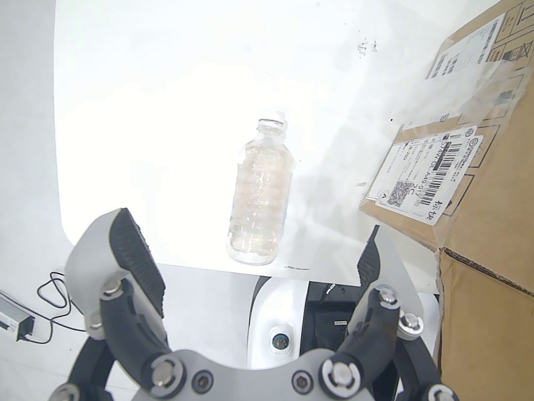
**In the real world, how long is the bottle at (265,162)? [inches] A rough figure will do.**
8 inches.

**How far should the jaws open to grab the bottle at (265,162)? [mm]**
Just about 65 millimeters.

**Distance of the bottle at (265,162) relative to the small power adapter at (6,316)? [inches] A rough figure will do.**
Roughly 61 inches in a straight line.

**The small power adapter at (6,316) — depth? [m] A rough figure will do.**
I'd estimate 1.05 meters.

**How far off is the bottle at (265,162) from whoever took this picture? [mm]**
270 millimeters.

